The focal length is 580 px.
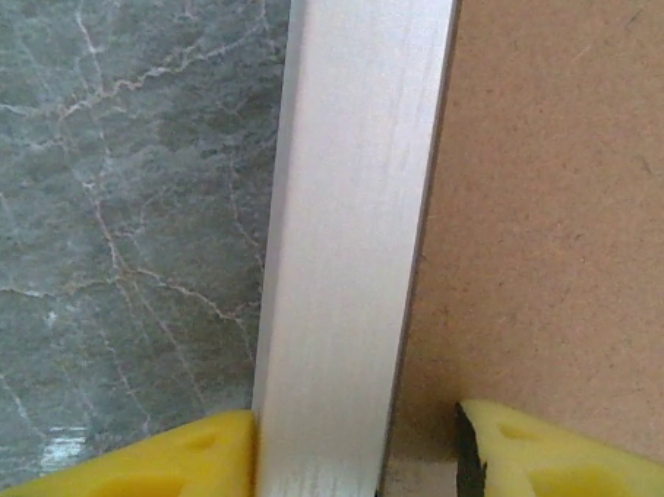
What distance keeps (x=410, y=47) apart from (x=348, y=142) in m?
0.014

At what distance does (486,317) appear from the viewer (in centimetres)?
10.7

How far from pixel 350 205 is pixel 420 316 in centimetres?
3.8

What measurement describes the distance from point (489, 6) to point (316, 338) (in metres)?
0.061

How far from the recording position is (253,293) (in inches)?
4.08

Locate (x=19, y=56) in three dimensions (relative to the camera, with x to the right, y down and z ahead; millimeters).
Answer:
(-47, -29, 86)

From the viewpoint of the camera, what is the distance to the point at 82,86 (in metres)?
0.089

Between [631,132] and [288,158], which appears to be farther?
[631,132]

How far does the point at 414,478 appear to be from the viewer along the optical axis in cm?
11.5

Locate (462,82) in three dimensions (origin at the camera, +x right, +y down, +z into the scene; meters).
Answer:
(0.022, -0.028, 0.095)

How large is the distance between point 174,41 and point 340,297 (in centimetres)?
4.8

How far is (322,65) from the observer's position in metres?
0.070

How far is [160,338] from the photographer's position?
4.06 inches

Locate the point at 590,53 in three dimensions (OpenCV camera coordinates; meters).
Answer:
(0.045, -0.034, 0.096)

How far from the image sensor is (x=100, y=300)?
100 mm

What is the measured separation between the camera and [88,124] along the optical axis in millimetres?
91

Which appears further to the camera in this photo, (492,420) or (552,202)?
(552,202)

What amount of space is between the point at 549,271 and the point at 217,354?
0.063 meters

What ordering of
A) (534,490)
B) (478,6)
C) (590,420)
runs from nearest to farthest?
(534,490) → (478,6) → (590,420)

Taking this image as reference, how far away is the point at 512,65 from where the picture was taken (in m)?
0.095

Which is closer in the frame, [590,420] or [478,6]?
[478,6]

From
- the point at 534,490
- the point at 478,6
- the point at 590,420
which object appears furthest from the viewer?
the point at 590,420
